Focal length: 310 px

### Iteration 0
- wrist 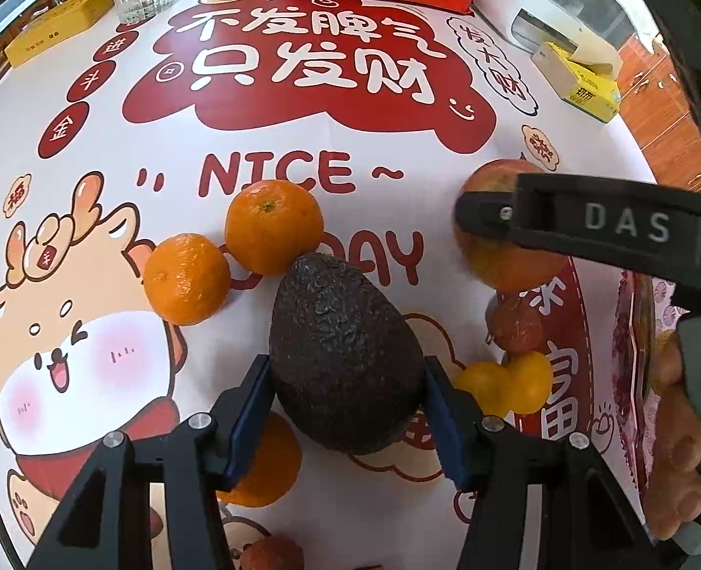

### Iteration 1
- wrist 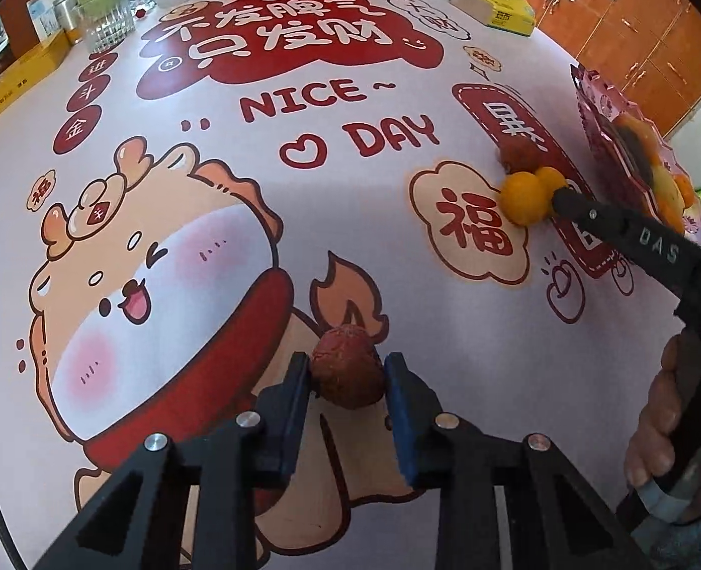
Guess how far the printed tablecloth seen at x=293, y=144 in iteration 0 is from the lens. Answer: I'd estimate 0.179 metres.
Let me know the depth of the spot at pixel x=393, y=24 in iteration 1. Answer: 0.271 metres.
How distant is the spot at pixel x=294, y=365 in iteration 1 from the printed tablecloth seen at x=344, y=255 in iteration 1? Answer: Around 0.066 metres.
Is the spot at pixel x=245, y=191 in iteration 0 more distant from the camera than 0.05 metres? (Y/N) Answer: Y
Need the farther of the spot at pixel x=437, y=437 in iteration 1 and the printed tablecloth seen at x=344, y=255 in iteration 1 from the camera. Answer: The printed tablecloth seen at x=344, y=255 in iteration 1 is further.
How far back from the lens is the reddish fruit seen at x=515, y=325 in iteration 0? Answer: The depth is 0.151 metres.
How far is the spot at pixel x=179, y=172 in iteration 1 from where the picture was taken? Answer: 0.159 metres, roughly.
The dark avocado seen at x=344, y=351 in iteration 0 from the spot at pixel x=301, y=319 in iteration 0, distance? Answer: Looks like 0.018 metres.
